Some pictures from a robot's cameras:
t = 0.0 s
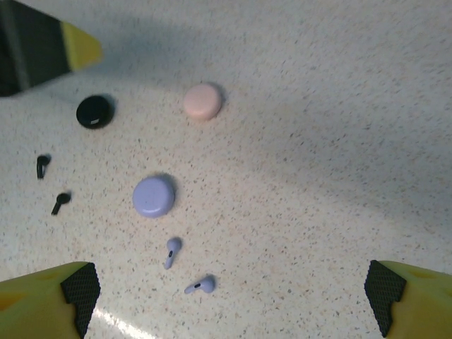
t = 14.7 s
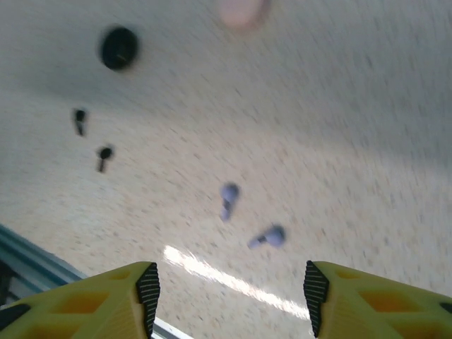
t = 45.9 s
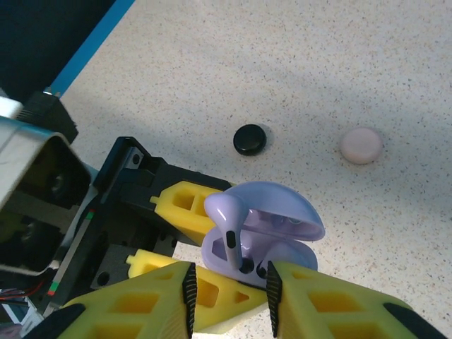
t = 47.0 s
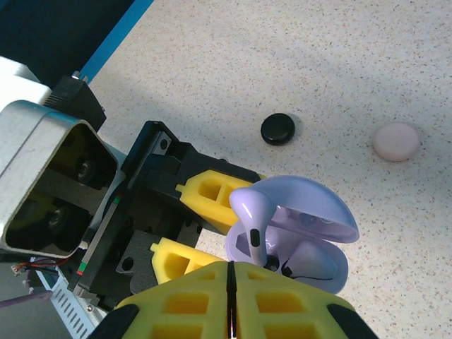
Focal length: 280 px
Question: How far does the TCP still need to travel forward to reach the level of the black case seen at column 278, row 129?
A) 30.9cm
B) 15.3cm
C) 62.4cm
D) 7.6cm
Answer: A

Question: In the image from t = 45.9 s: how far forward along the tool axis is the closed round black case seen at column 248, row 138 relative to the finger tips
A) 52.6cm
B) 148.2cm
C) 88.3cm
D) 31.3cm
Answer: D

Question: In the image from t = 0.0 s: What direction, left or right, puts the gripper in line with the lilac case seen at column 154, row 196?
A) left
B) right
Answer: A

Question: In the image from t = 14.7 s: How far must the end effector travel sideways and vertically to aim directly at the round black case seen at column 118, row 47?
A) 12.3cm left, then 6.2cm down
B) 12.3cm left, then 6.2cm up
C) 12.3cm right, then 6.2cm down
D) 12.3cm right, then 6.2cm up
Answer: B

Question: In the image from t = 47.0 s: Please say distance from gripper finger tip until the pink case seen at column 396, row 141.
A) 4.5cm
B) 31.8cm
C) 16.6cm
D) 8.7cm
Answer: B

